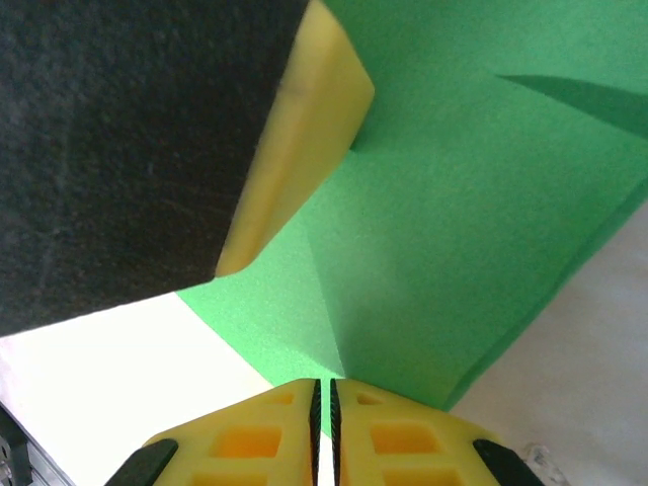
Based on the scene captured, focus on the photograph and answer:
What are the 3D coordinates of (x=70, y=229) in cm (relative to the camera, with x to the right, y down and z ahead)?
(-2.6, -0.2, 4.0)

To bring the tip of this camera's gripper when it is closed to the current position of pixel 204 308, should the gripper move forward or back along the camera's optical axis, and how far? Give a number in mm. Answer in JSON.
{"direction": "forward", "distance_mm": 31}

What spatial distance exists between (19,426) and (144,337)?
21.0 cm

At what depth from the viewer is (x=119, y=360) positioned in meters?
0.167

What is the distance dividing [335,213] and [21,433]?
1.032ft

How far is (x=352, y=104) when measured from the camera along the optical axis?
6.0 centimetres

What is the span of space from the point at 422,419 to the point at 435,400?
0.021 meters

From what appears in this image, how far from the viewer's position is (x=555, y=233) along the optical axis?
2.66 inches

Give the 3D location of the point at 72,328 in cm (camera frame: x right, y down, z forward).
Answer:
(-11.7, 3.8, 18.3)

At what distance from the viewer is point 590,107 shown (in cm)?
6.1

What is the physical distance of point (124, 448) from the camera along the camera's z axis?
0.189 metres

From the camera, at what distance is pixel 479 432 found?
0.214ft

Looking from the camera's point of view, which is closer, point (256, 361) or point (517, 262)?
point (517, 262)

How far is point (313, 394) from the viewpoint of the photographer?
81 mm

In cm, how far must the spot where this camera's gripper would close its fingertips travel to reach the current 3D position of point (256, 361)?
3.2

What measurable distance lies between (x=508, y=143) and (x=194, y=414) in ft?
0.449

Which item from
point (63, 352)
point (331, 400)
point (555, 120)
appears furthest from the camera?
point (63, 352)

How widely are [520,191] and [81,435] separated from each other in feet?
0.814

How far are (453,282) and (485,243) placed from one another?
0.034 ft

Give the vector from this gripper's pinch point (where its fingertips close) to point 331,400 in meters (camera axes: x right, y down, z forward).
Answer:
(0.001, -0.002, -0.007)

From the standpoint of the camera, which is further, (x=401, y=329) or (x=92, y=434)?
(x=92, y=434)

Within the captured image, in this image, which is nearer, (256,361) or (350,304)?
(350,304)

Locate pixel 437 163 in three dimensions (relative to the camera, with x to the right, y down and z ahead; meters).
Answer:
(0.021, -0.016, 0.074)

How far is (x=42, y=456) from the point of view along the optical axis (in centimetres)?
26.3

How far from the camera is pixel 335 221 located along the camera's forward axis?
0.090m

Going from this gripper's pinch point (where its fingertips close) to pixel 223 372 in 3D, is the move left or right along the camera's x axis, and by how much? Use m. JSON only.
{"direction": "left", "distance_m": 0.033}

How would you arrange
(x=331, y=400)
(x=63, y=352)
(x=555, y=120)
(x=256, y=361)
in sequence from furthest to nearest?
(x=63, y=352), (x=256, y=361), (x=331, y=400), (x=555, y=120)
